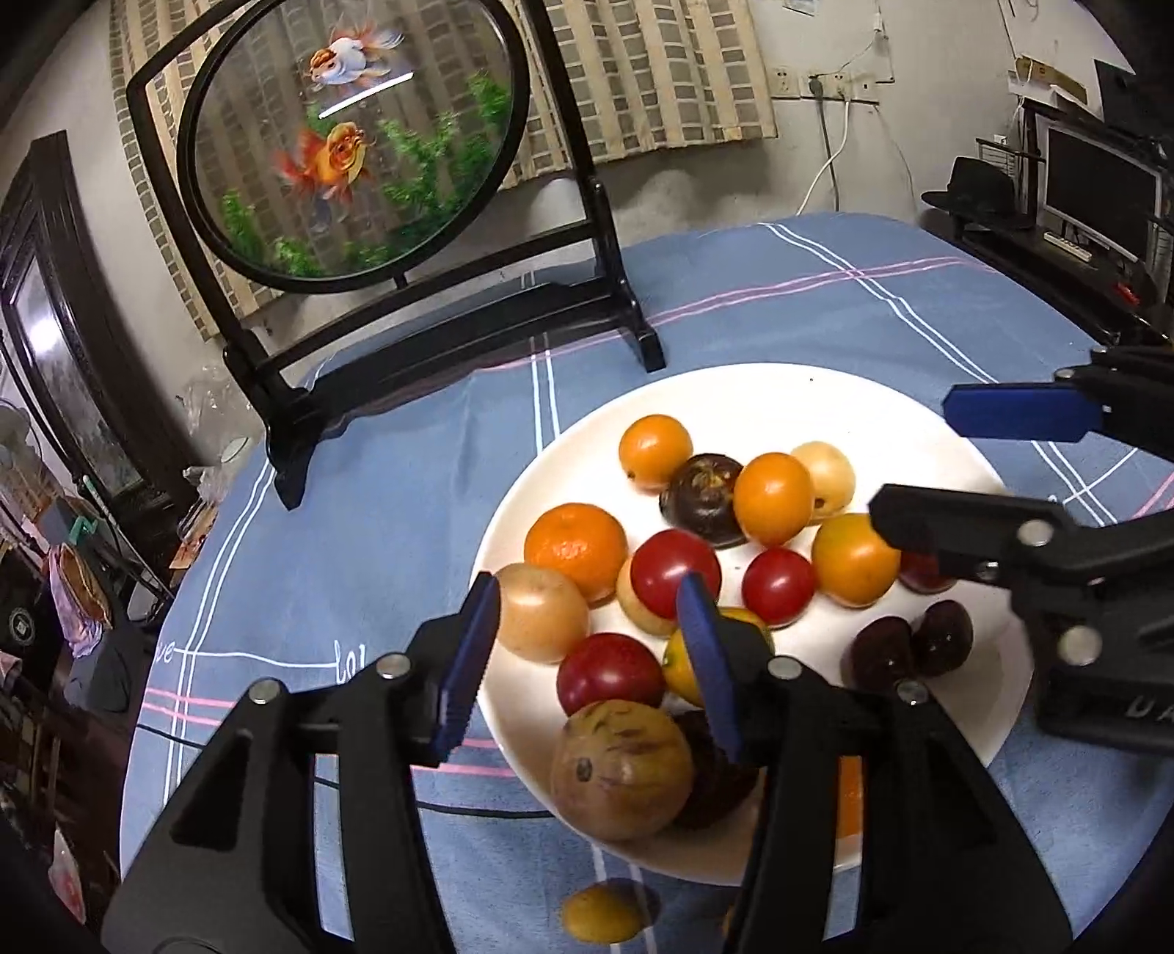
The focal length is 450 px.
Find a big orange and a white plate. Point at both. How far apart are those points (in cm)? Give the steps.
Big orange: pixel (580, 541), depth ≈ 18.1 cm
White plate: pixel (743, 412), depth ≈ 24.5 cm
Gap across the image ≈ 11.0 cm
Depth gap = 24.5 − 18.1 = 6.4 cm
Total distance = √(gap across the image² + depth gap²) = √(11.0² + 6.4²) = 12.7 cm
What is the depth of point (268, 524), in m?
0.318
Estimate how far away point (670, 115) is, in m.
0.629
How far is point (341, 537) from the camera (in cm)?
28.3
